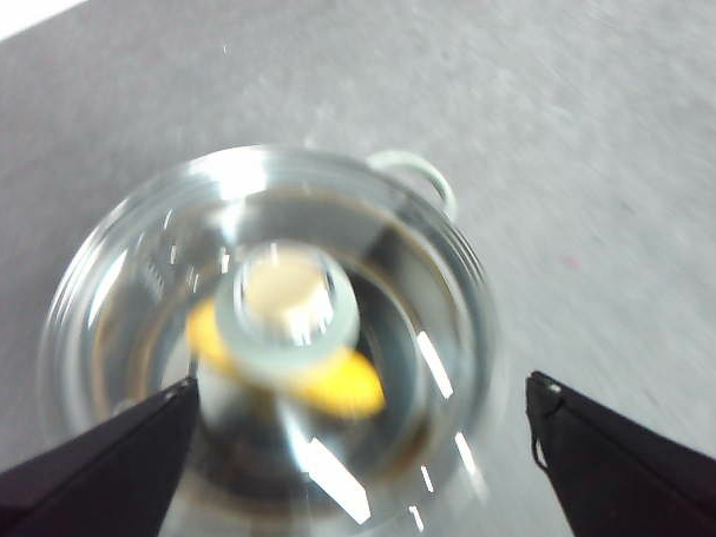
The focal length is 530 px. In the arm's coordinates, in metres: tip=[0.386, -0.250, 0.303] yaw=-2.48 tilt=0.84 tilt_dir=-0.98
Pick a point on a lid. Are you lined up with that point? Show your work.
Lid: pixel (271, 354)
Where the gripper would land if it went straight down: (335, 504)
Error right in the picture ≈ -0.036 m
Error up in the picture ≈ 0.052 m
Picture right, in the arm's axes = (cos(yaw), sin(yaw)) = (cos(-2.48), sin(-2.48)) = (-0.789, -0.614)
Picture up, in the arm's axes = (-sin(yaw), cos(yaw)) = (0.614, -0.789)
Move = error right · picture right + error up · picture up = -0.036 · (-0.789, -0.614) + 0.052 · (0.614, -0.789) = (0.060, -0.019) m
Target = tip + move = (0.386, -0.250) + (0.060, -0.019) = (0.446, -0.269) m
Length of the move = √(0.060² + (-0.019)²) = 0.063 m
Lined up (within 0.02 m)? 0.063 ≥ 0.02, so no
